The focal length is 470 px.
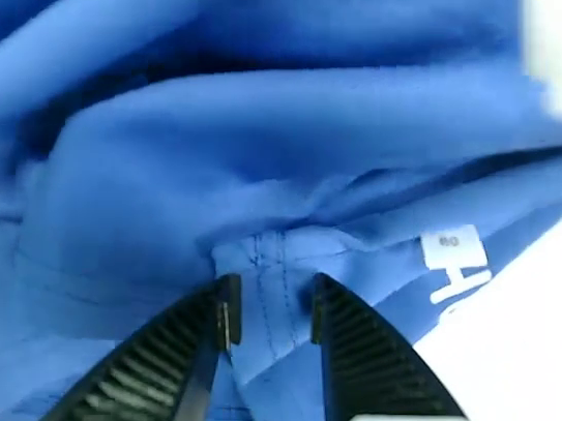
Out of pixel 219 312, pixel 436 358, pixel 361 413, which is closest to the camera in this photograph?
pixel 361 413

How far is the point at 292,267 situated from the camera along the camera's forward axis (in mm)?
134

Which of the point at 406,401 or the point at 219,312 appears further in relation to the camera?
the point at 219,312

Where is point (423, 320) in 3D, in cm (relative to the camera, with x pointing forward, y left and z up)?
(14.4, -4.4, -3.4)

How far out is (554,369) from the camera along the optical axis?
0.184m

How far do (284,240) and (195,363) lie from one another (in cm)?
4.8

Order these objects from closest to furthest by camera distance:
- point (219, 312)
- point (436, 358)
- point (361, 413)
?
point (361, 413) < point (219, 312) < point (436, 358)

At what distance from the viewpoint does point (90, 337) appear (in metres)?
0.135

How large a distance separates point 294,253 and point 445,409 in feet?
0.201

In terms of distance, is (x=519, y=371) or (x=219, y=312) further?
(x=519, y=371)

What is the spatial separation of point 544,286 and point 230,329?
4.38 inches

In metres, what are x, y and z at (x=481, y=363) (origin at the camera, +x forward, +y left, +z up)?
(0.178, -0.076, -0.058)

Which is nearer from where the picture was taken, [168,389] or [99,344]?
[168,389]

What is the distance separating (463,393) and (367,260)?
3.47 inches

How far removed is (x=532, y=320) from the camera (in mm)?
170

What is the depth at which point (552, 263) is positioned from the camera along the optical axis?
15.9cm

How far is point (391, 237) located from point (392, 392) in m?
0.058

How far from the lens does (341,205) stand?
0.134 m

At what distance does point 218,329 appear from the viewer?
11.8 centimetres

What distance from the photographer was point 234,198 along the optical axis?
0.129 meters

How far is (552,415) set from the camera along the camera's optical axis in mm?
199

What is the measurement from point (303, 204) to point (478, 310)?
0.081m

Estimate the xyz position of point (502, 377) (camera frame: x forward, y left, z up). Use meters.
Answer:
(0.183, -0.086, -0.065)
